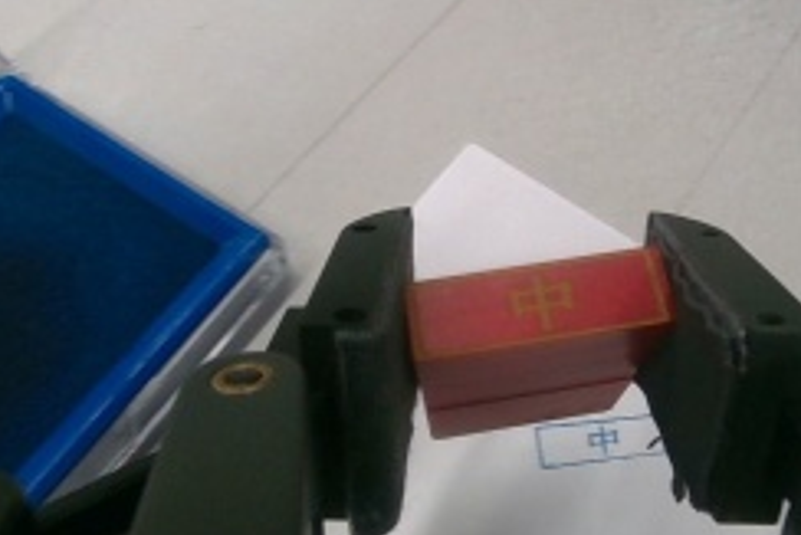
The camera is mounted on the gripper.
- Relative to the red block at pixel column 533, row 336, is the camera's pointing error a leftward one?
(A) yes
(B) no
- A
- If the image were flipped top to bottom before planning, on which side, left or right, would the blue tray at pixel column 11, row 274 appear?
(A) right
(B) left
- B
